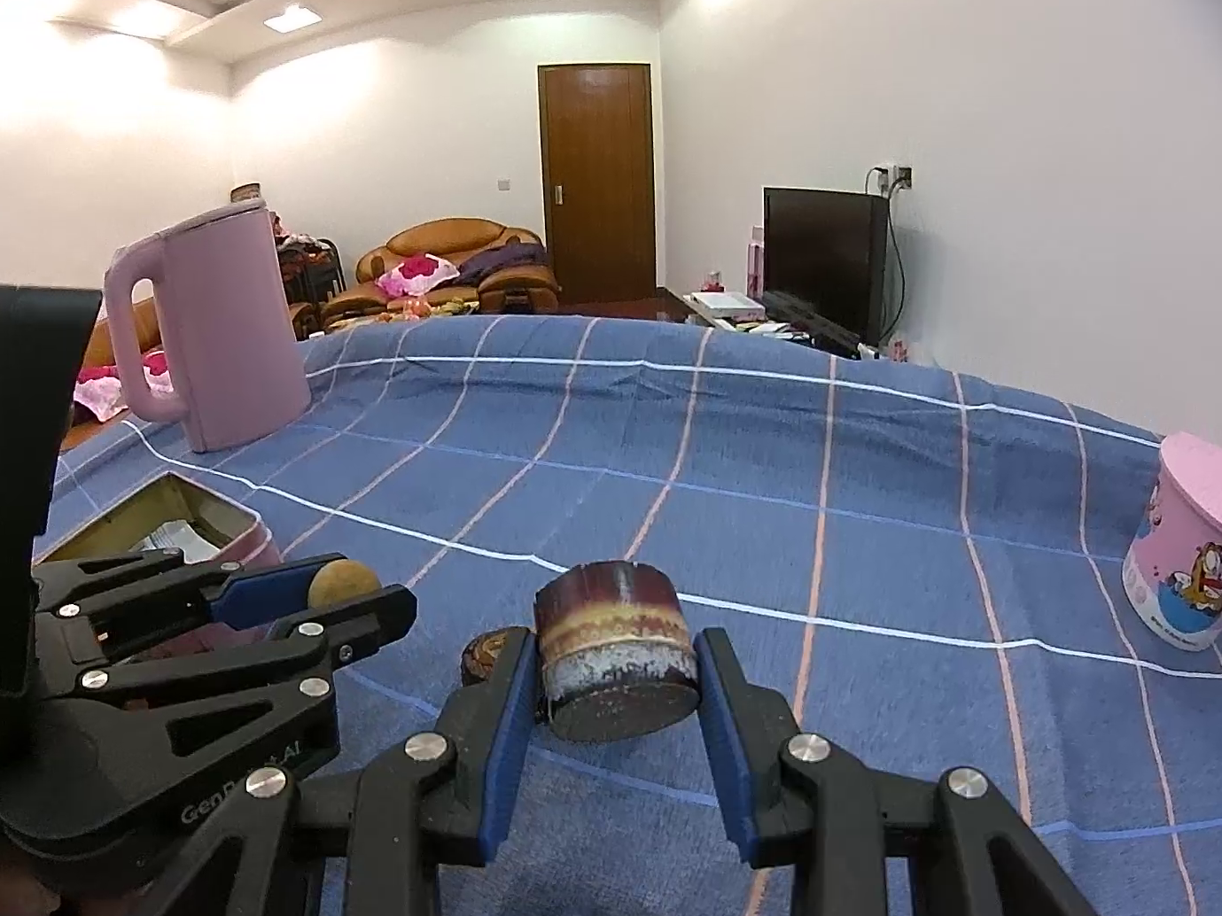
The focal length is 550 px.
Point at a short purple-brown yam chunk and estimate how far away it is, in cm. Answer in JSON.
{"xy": [612, 649], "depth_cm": 10.3}
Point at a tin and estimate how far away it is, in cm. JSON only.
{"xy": [247, 534], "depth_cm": 20.1}
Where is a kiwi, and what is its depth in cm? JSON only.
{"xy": [343, 582], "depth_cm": 15.9}
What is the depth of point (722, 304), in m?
2.06
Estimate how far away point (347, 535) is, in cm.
28.1
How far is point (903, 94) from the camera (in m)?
1.07
